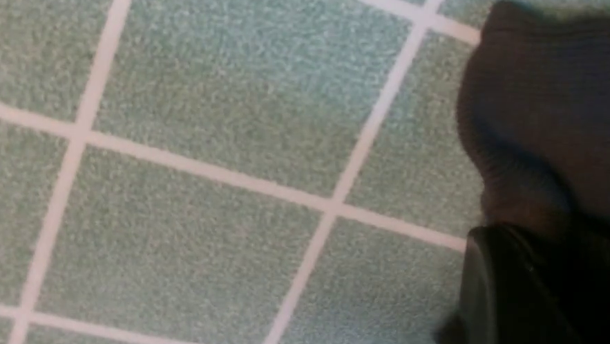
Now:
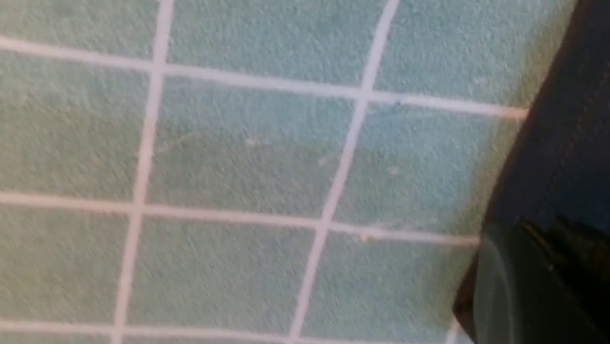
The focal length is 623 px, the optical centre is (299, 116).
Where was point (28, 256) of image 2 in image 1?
out of view
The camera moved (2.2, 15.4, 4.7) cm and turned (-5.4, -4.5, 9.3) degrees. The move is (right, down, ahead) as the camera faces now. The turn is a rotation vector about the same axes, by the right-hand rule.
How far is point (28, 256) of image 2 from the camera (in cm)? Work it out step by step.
Same point in image 1: out of view, so can't triangulate
Depth by eye ≈ 15.7 cm
